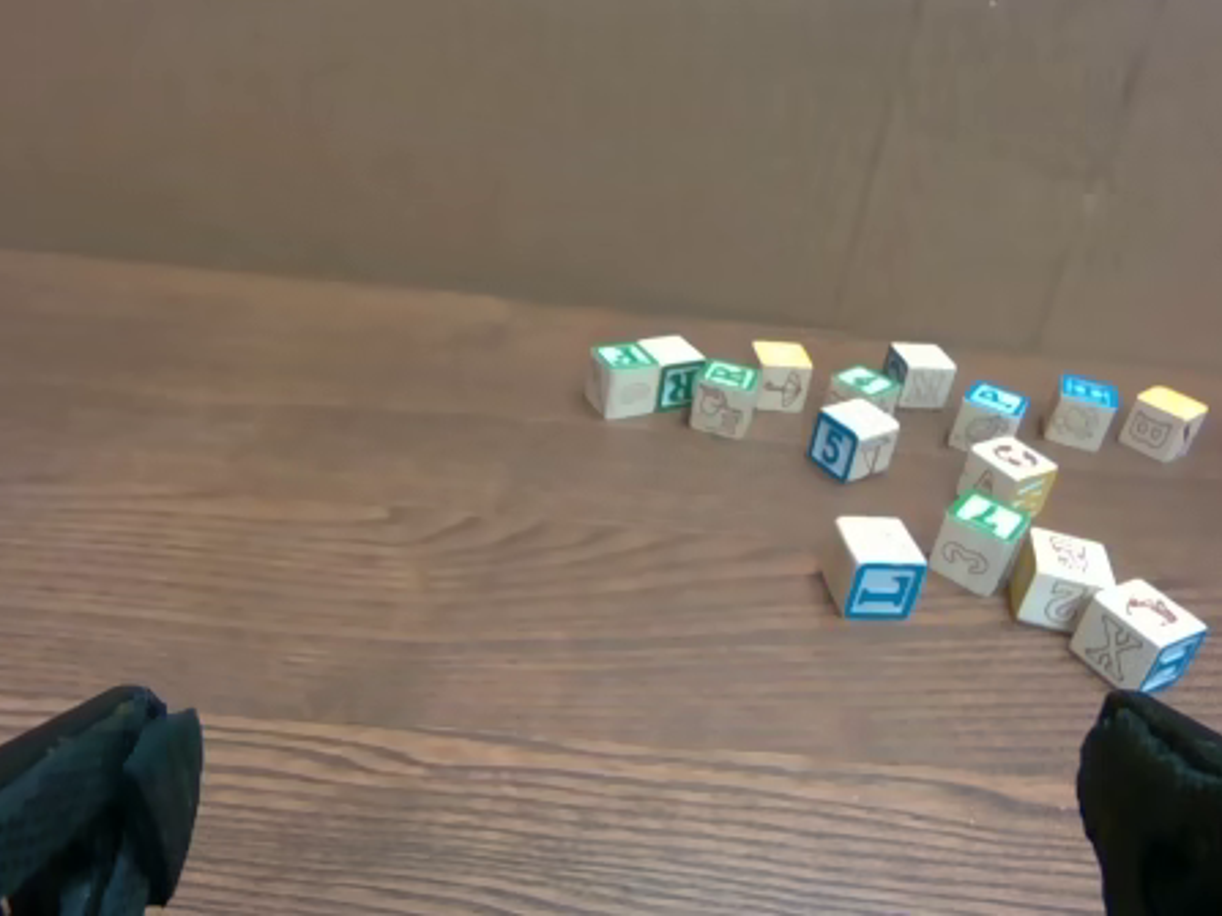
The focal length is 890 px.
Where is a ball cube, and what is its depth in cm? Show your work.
Location: (1141, 632)
Edges: (1089, 604), (1184, 673)
Size in pixels = √((1184 − 1089)² + (673 − 604)²) = 117 px
Actual size ≈ 4.3 cm
Distance = focal length × actual size ÷ size in pixels = 890 × 4.3 ÷ 117 = 32.7 cm
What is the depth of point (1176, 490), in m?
0.484
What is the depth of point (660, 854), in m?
0.267
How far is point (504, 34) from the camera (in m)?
0.553
